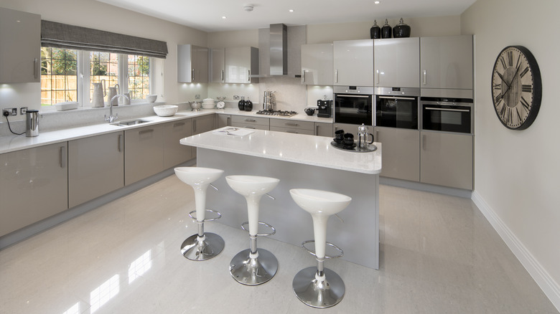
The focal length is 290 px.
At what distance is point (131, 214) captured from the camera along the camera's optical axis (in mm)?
3420

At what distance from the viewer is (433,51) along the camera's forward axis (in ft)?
13.0

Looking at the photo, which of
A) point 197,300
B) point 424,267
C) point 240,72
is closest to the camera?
point 197,300

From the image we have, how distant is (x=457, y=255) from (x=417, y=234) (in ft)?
1.43

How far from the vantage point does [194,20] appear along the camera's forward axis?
509cm

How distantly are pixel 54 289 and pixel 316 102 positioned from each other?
4552mm

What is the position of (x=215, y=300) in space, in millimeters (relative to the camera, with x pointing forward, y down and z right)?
(2074, 1008, -452)

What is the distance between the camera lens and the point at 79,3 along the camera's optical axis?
12.3 ft

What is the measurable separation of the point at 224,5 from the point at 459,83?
334 cm

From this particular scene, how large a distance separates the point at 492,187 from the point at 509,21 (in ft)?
5.63

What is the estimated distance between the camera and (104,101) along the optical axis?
425 cm

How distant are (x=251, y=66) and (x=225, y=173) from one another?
3.13 m

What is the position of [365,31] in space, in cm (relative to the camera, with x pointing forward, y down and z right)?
(488, -207, 142)

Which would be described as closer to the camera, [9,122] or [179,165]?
[9,122]

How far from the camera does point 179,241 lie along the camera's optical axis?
2.84 m

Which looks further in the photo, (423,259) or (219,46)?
(219,46)

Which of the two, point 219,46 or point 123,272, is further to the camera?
point 219,46

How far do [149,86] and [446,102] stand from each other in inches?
187

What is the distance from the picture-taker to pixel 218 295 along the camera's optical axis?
212cm

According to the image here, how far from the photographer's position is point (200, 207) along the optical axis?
2621 mm

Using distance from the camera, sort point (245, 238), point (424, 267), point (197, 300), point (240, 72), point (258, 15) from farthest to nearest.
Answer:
point (240, 72) → point (258, 15) → point (245, 238) → point (424, 267) → point (197, 300)

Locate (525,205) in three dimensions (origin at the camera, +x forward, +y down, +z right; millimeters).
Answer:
(2504, 412, 2088)

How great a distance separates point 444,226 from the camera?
3217 millimetres
